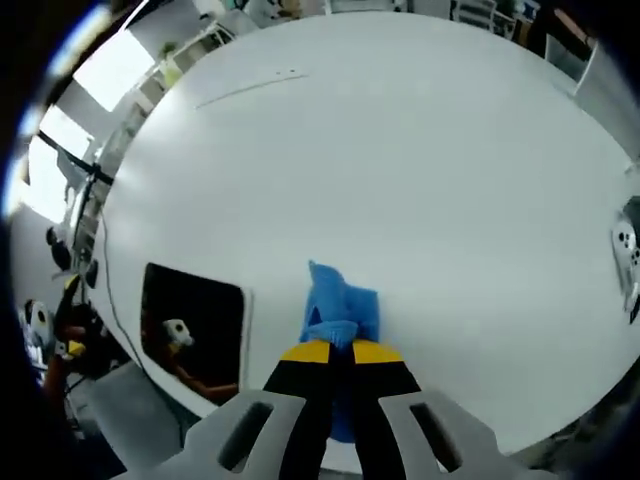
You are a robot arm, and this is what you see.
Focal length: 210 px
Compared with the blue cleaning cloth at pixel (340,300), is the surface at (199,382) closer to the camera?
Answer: no
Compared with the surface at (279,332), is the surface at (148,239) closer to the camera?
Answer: no
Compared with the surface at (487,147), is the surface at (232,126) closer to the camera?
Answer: no
